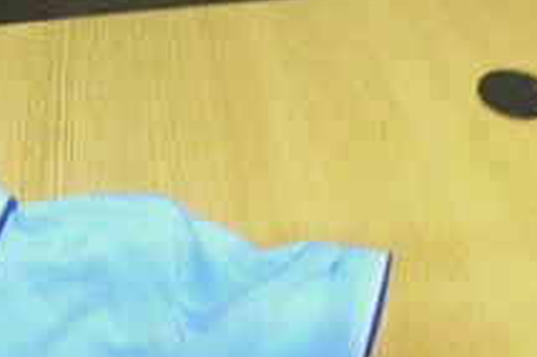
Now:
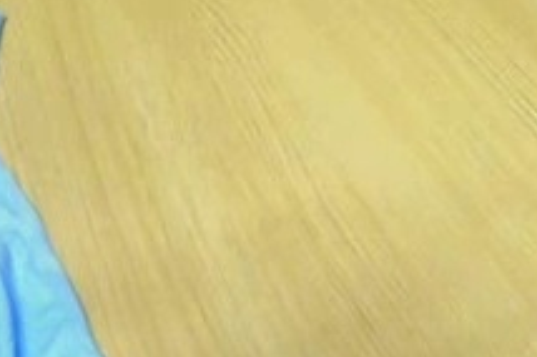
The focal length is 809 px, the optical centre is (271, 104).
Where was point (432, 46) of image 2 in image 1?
out of view
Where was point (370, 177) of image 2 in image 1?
out of view
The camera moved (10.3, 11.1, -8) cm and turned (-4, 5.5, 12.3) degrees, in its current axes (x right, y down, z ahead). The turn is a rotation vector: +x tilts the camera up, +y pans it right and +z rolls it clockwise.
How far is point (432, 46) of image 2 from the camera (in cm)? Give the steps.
Same point in image 1: out of view, so can't triangulate
Estimated depth ≈ 46.2 cm
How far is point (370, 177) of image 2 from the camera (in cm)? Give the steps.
Same point in image 1: out of view, so can't triangulate
Estimated depth ≈ 39.5 cm
